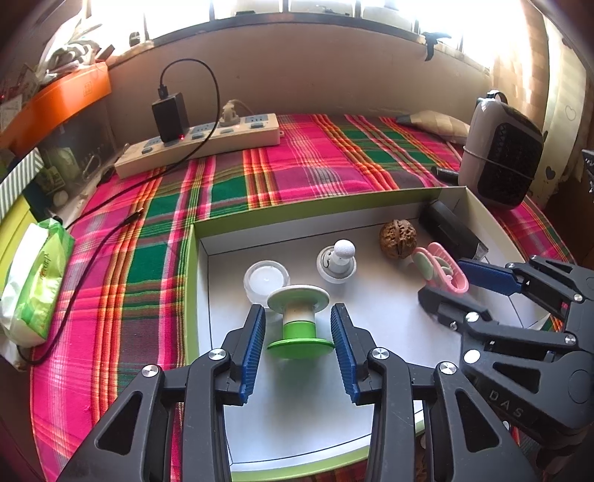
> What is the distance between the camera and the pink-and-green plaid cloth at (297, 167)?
That's 23.3 centimetres.
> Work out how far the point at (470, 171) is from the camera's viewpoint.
Roughly 19.0 centimetres.
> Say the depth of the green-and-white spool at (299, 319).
Around 10.5 centimetres.
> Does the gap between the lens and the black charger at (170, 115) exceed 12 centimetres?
yes
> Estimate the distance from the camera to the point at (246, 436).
Maybe 8.9 centimetres.
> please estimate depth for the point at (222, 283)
Roughly 14.7 centimetres from the viewpoint.
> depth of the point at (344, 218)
Around 16.6 centimetres.
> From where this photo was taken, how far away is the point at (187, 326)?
Estimated at 9.4 centimetres.
